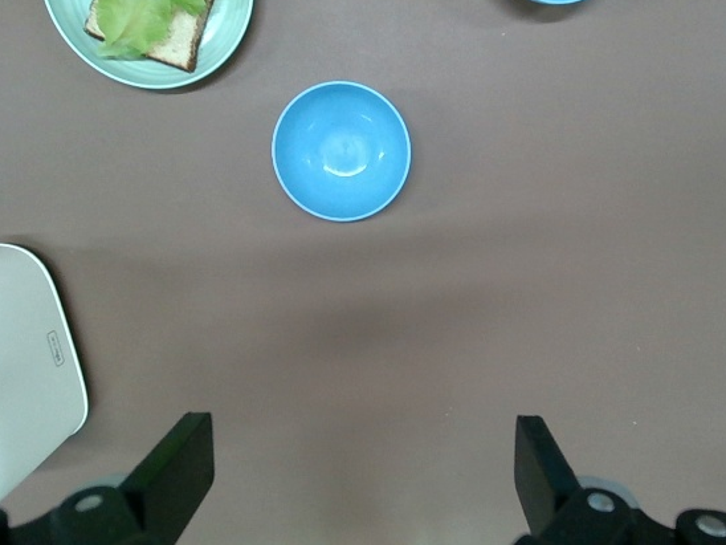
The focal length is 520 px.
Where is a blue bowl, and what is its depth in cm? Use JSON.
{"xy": [339, 146], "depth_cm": 53.8}
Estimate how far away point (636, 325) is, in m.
0.600
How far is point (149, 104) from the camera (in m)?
0.532
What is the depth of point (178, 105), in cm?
53.4
